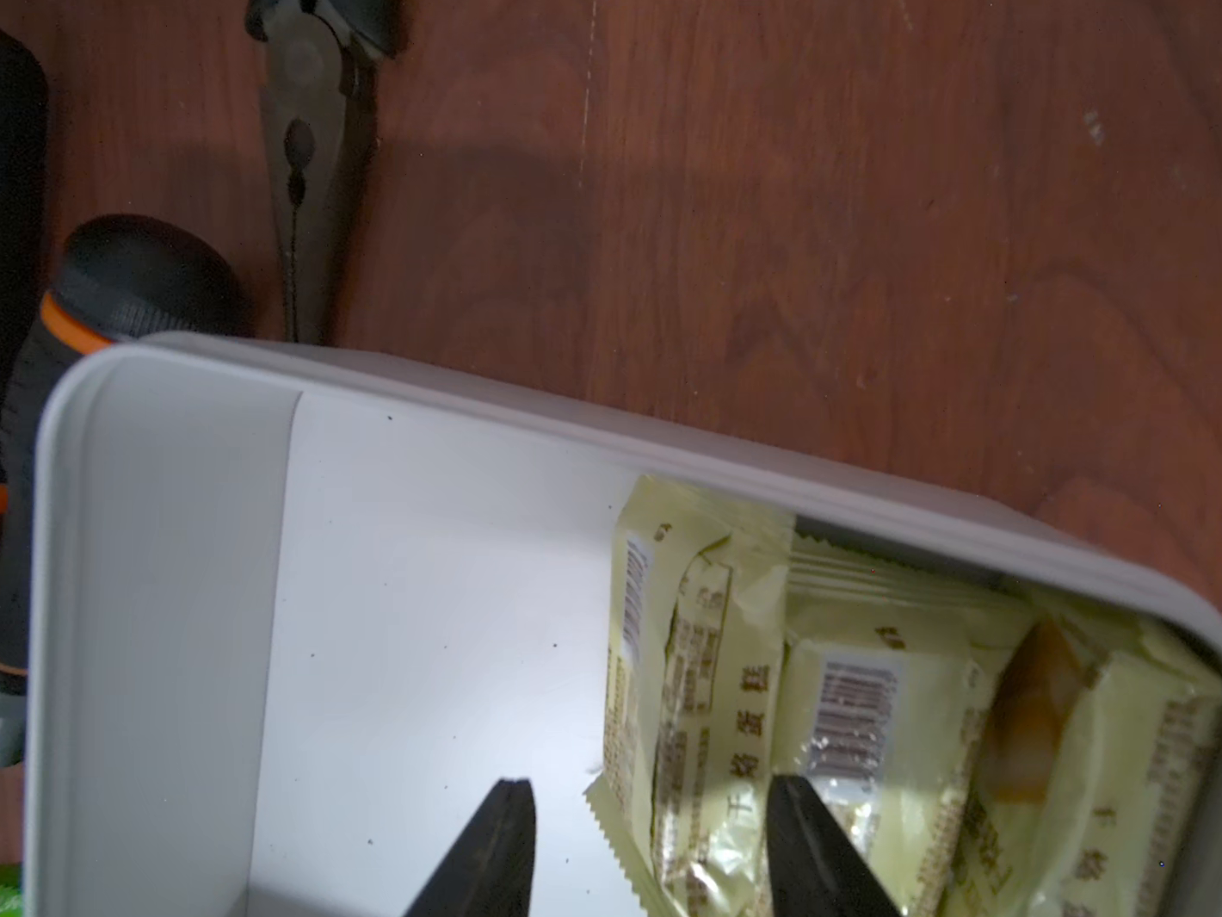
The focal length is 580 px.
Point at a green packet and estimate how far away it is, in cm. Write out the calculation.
Position in the image: (903, 640)
Edges: (776, 710), (971, 770)
Size in pixels = √((971 - 776)² + (770 - 710)²) = 204 px
Physical size ≈ 3.6 cm
Depth = focal length × physical size / size in pixels = 580 × 3.6 / 204 = 10.2 cm
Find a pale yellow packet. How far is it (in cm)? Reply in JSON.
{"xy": [1104, 726], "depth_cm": 8.4}
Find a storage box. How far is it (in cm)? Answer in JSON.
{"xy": [324, 532], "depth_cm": 15.0}
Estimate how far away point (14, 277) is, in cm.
14.5
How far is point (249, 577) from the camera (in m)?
0.144
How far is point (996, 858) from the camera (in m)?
0.099
